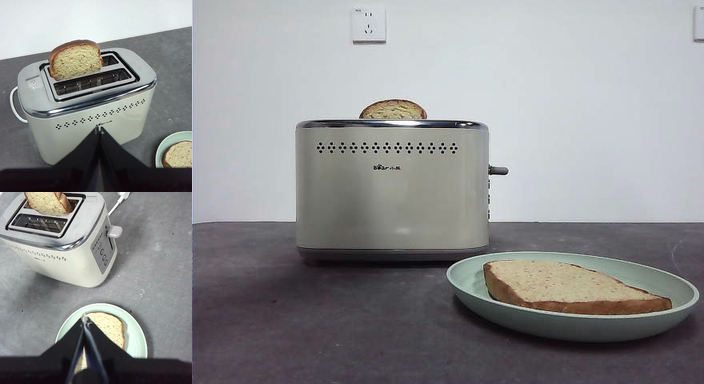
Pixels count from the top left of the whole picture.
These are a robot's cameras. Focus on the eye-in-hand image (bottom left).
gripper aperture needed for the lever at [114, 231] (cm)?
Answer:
2.8 cm
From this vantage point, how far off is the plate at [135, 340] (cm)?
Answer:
38.5 cm
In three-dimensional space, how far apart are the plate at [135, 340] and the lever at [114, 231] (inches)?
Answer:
9.3 in
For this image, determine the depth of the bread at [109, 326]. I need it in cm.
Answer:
39.9 cm
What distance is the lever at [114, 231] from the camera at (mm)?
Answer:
379 mm
